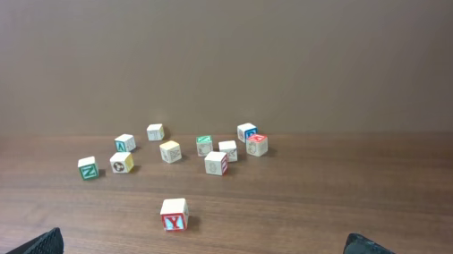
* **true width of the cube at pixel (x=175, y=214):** 35 mm
